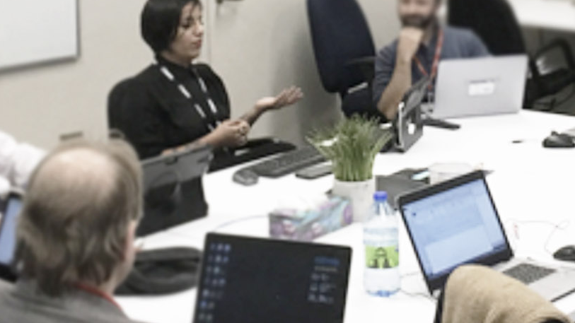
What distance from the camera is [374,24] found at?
3.67 m

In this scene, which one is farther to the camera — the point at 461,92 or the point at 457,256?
the point at 461,92

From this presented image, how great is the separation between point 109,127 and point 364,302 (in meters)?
0.65

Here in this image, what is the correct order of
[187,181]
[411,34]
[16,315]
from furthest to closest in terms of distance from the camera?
[411,34] → [187,181] → [16,315]

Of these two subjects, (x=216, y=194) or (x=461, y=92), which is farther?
(x=461, y=92)

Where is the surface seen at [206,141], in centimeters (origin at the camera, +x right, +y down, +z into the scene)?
(-18, -5, 320)

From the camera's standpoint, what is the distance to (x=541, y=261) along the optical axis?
313cm

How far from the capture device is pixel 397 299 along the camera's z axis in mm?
2917

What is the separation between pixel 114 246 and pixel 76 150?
171 mm

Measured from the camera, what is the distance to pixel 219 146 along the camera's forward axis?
10.7 ft

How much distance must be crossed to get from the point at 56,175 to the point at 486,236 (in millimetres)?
1223

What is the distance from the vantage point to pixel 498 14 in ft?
15.4

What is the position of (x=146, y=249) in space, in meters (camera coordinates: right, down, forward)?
(-0.28, 0.17, 2.79)

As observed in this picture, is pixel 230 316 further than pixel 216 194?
No

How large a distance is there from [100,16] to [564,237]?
120 cm

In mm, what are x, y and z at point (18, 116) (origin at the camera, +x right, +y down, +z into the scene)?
(-523, -87, 2772)

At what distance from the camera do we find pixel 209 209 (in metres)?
3.22

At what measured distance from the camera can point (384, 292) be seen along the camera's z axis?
2931mm

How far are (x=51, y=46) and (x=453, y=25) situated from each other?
68.4 inches

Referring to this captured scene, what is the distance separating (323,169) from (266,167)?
0.24 meters

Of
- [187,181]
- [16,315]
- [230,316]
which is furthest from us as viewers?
[187,181]

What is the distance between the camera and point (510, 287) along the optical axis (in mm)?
2272

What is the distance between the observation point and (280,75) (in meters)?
3.34
